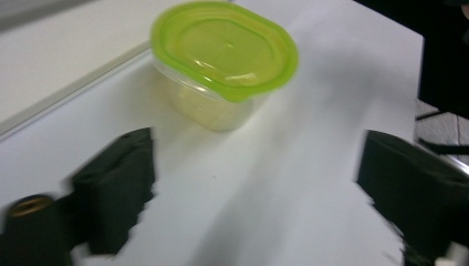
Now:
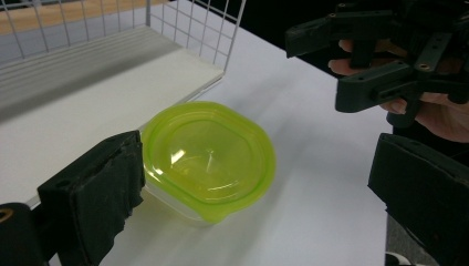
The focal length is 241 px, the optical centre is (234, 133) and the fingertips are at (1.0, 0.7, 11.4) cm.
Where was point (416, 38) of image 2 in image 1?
out of view
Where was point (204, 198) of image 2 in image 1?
[223, 82]
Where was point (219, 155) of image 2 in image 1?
[238, 50]
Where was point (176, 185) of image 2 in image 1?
[193, 68]
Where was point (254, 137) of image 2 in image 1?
[274, 35]
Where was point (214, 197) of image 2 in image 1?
[235, 83]
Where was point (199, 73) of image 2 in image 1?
out of view
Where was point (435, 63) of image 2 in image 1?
out of view
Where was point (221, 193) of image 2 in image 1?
[242, 80]
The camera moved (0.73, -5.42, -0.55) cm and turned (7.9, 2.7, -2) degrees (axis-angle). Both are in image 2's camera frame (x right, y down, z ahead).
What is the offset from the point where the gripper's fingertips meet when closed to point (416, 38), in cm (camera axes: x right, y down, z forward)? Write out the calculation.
Match in image 1: out of view, so can't triangulate
Depth: about 16.4 cm
Right of the camera = (x - centre x) * depth / focal length = (416 - 234) * 16.4 / 241 = 12.4 cm
Down from the camera = (y - centre y) * depth / focal length = (38 - 133) * 16.4 / 241 = -6.5 cm
Offset = (right, down, depth) - fingertips = (12.4, -6.5, 16.4) - (1.0, 0.7, 11.4) = (11.4, -7.2, 5.0) cm
If I closed now, would that point be between the fingertips? no
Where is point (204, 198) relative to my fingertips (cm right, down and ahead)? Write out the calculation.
Match in image 1: (223, 82)
Lens distortion: small
With the camera's turn undone = (223, 82) rotated by (-7.9, -2.7, 2) degrees = (213, 115)
Shift in y = 115 - 198 = -83 px
Pixels from centre = 115 - 133 = -18 px
Depth = (focal length * move down - pixels from centre * move ahead) / shift = (241 * (-5.42) - (-18) * (-0.55)) / (-83) = (-1306.22 - 9.9) / (-83) = -1316.12 / (-83) = 15.9 cm
Right of the camera = (x - centre x) * depth / focal length = (204 - 234) * 15.9 / 241 = -2.0 cm
Down from the camera = (y - centre y) * depth / focal length = (198 - 133) * 15.9 / 241 = 4.3 cm
Offset = (right, down, depth) - fingertips = (-2.0, 4.3, 15.9) - (1.0, 0.7, 11.4) = (-3.0, 3.6, 4.5) cm
If I closed now, would that point be between the fingertips? no
